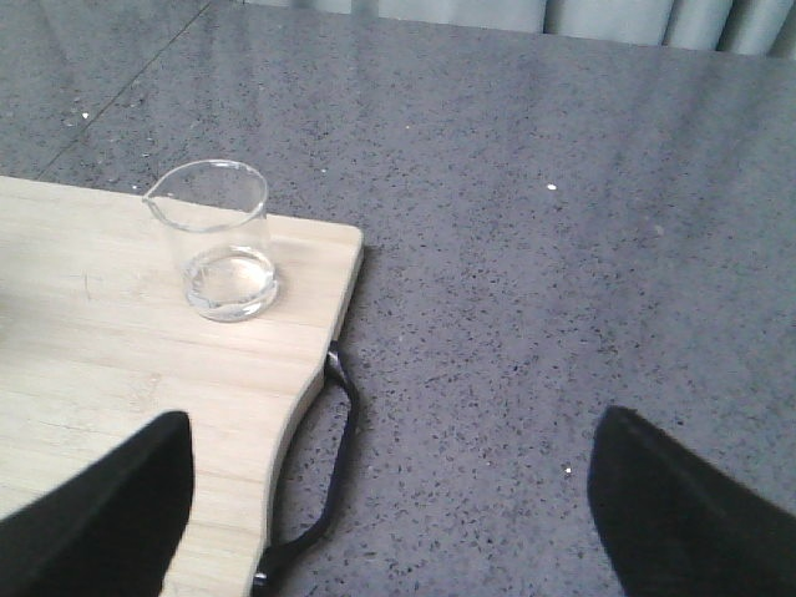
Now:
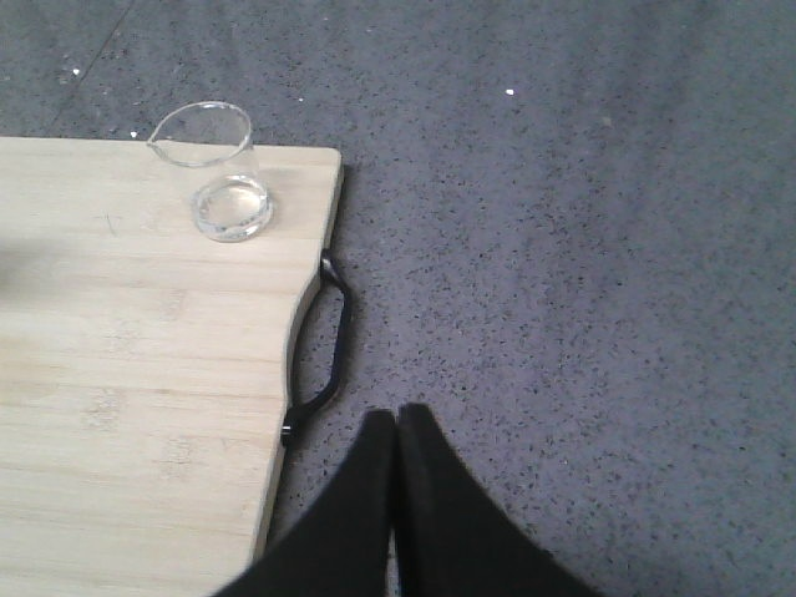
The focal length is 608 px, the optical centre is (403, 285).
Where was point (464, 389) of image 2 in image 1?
[489, 542]
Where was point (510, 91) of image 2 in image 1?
[551, 187]
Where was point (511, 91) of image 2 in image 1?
[553, 187]
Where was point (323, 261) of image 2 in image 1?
[329, 355]
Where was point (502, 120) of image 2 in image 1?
[543, 216]
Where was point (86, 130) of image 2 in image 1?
[83, 177]
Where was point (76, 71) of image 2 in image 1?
[85, 115]
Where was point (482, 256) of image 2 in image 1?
[517, 369]
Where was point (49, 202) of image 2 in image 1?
[21, 252]
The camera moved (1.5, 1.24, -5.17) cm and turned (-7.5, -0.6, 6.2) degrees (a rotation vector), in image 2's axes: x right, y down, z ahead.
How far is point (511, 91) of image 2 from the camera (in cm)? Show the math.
In image 1: (553, 187)
Lens distortion: small
Without the rotation = (553, 187) rotated by (7.5, 0.6, -6.2) degrees = (548, 86)
Parallax in x = 548 − 511 = 37 px
Pixels from centre = 548 − 403 = 145 px
Depth = (focal length × move right − pixels from centre × move ahead) ÷ parallax = (608 × 1.5 − 145 × (-5.17)) ÷ 37 = (912 − (-749.65)) ÷ 37 = 1661.65 ÷ 37 = 44.9 cm
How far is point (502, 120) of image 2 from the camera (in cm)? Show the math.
In image 1: (543, 216)
Lens distortion: small
Without the rotation = (543, 216) rotated by (7.5, 0.6, -6.2) degrees = (540, 118)
Parallax in x = 540 − 502 = 38 px
Pixels from centre = 540 − 403 = 137 px
Depth = (focal length × move right − pixels from centre × move ahead) ÷ parallax = (608 × 1.5 − 137 × (-5.17)) ÷ 38 = (912 − (-708.29)) ÷ 38 = 1620.29 ÷ 38 = 42.6 cm
